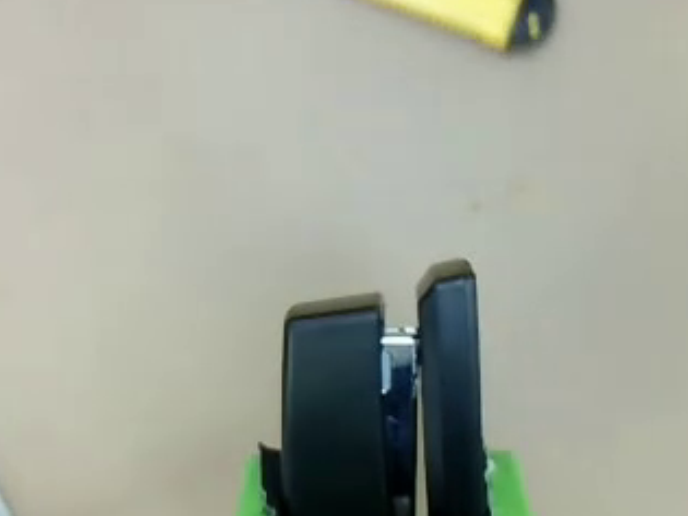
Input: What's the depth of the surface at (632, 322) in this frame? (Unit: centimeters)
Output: Around 36.3 cm.
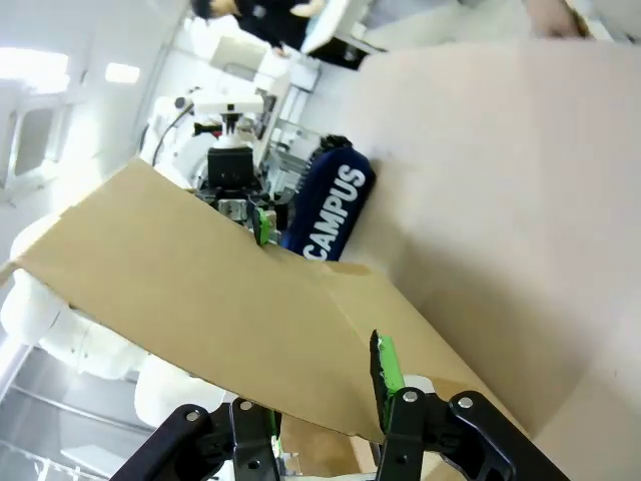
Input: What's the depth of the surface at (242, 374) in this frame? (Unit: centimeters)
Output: Around 12.9 cm.
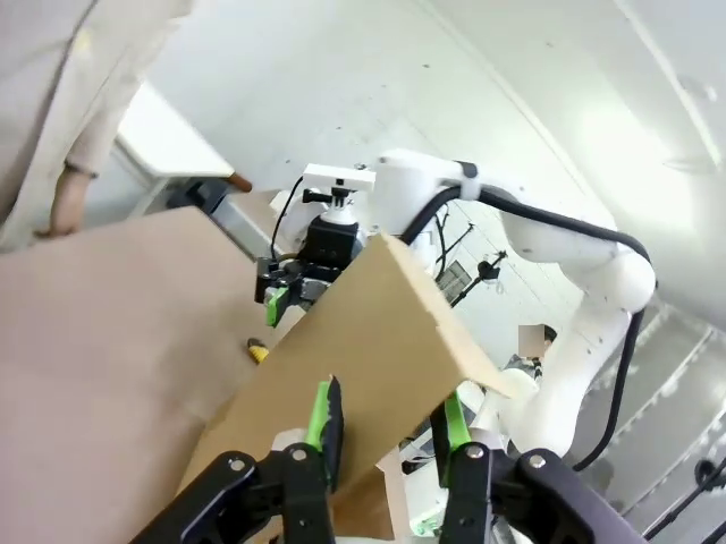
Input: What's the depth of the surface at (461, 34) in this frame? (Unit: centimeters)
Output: Around 274.6 cm.
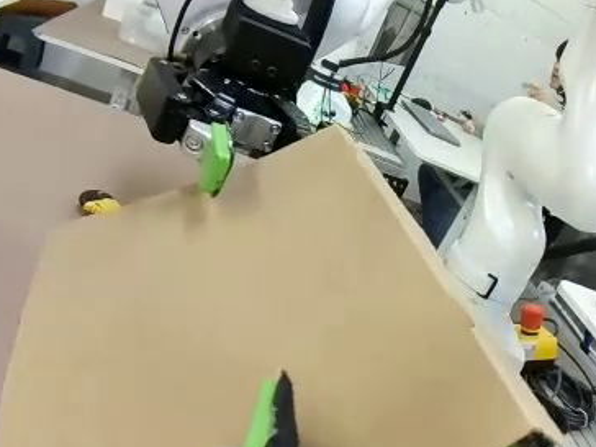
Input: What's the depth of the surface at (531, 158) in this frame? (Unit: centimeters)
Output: Around 67.7 cm.
